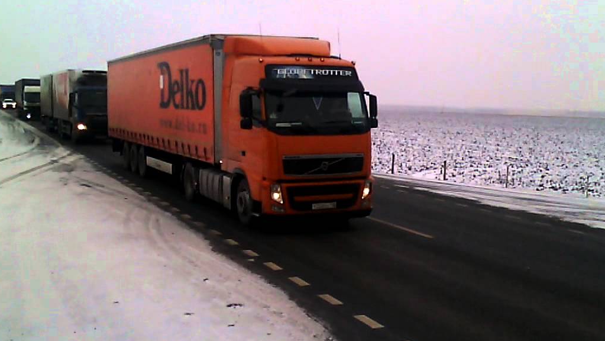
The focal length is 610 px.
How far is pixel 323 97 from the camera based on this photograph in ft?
38.7

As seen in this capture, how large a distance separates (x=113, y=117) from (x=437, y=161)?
750 inches

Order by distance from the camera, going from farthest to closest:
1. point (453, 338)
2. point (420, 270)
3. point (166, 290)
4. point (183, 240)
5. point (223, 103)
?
point (223, 103) > point (183, 240) > point (420, 270) > point (166, 290) > point (453, 338)

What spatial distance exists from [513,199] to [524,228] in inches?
224

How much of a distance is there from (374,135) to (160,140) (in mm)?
49044

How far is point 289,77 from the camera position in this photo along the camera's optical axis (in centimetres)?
1169

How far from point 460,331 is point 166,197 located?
1086cm

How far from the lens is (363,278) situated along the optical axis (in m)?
8.68

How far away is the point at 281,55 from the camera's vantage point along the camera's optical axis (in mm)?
12373

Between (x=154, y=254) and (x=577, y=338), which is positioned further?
(x=154, y=254)

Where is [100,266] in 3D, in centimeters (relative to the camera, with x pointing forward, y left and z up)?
(881, 292, -139)

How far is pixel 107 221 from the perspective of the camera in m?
12.3

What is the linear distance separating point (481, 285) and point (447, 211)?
698 cm

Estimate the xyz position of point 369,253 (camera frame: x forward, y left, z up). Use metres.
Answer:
(10.25, -1.12, -1.40)

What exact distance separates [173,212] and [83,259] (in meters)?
4.60

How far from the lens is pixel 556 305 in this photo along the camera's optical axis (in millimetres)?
7610

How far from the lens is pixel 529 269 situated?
944 cm

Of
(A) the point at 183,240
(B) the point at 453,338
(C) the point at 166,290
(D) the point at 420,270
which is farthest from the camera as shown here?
(A) the point at 183,240

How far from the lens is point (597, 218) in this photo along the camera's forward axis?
14.9 meters

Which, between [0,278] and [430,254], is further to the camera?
[430,254]

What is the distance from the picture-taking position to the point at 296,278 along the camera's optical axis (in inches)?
339

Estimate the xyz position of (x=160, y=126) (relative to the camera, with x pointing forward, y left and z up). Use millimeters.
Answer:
(17496, 4082, 1251)

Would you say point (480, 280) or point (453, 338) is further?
point (480, 280)
